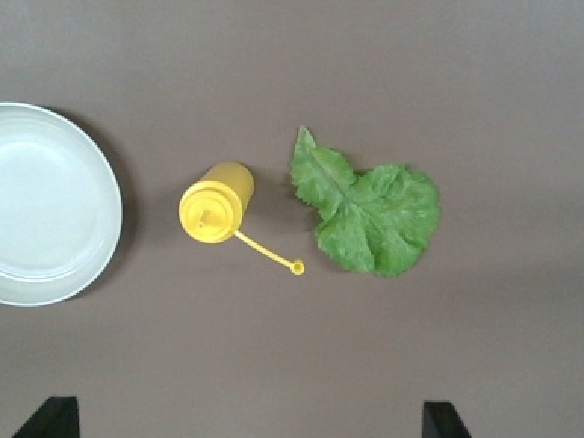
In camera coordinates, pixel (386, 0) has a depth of 530 millimetres.
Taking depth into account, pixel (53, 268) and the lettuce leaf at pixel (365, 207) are 314 millimetres apart.
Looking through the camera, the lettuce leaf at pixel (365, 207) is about 557 millimetres away.
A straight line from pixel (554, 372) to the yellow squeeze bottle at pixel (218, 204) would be 417 millimetres long.
